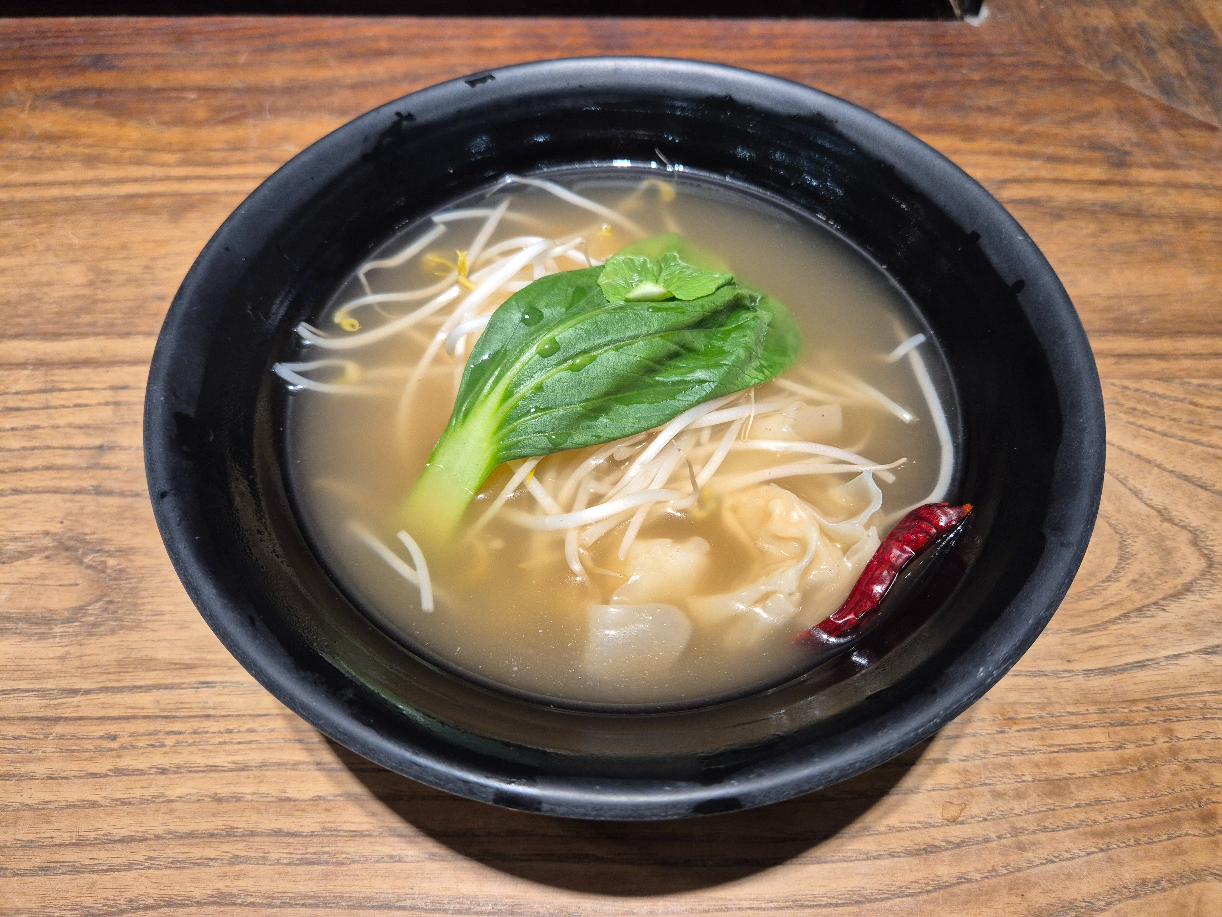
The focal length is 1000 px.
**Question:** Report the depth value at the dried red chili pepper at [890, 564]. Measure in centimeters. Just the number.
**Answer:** 23.1

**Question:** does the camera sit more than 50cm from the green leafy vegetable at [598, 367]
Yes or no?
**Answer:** no

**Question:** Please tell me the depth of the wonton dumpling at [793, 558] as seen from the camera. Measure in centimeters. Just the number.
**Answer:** 24.5

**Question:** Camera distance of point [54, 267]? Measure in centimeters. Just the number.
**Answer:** 30.4

